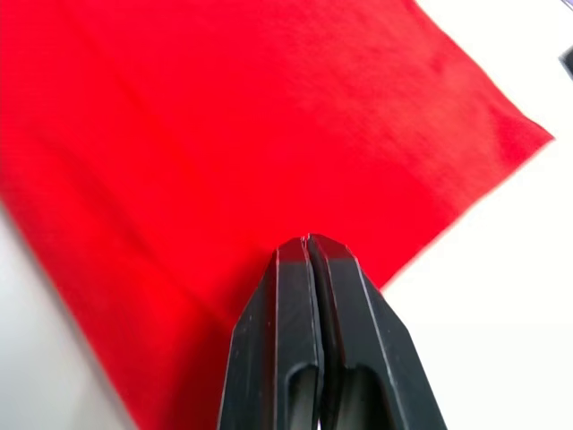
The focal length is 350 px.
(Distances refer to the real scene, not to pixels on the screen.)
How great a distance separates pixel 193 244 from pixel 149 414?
0.040 m

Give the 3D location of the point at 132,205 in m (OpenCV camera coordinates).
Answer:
(-0.041, -0.002, 0.093)

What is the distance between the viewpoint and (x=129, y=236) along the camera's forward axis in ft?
0.296

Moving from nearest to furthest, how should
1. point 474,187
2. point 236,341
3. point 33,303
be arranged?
point 236,341 < point 33,303 < point 474,187

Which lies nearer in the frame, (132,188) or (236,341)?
(236,341)

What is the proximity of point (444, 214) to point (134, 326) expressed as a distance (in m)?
0.101

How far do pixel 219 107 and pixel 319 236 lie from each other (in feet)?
0.189

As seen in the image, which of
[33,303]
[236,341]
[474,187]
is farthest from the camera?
[474,187]

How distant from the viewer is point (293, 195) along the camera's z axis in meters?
0.106

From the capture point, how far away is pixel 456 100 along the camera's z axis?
15.4 cm

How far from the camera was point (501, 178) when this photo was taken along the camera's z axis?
0.447 feet

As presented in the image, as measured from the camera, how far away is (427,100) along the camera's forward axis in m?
0.147

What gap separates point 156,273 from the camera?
8.7cm

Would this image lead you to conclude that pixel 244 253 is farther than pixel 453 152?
No

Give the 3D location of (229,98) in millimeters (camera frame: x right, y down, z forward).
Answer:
(-19, -38, 116)

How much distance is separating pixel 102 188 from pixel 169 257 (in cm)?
2.7

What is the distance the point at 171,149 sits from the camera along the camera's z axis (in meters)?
0.103

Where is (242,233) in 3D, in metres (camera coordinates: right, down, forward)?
(-0.012, 0.006, 0.097)

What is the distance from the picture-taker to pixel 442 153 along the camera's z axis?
13.2 centimetres

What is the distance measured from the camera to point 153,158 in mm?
100

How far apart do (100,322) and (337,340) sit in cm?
5.6

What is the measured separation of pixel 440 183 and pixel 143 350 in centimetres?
10.7

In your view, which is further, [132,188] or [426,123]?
[426,123]
